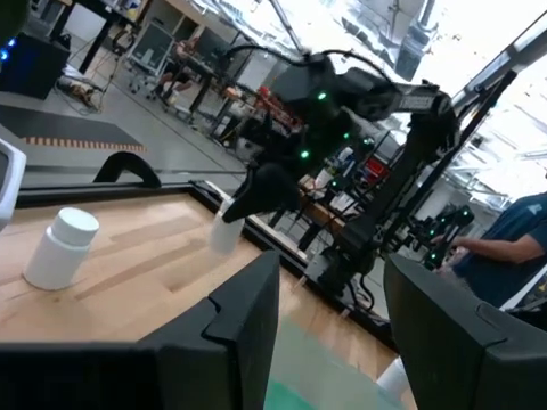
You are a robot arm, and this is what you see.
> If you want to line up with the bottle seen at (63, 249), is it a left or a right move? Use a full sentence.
For alignment with the bottle seen at (63, 249), the direction of travel is left.
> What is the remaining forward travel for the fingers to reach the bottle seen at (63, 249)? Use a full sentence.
Projected onto the approach axis, the distance from the fingertips to the bottle seen at (63, 249) comes to 7.7 inches.
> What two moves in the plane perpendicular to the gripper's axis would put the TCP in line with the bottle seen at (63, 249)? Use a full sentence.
To center the bottle seen at (63, 249) on the tool axis, the gripper moves 8.8 inches left and 3.6 inches down.
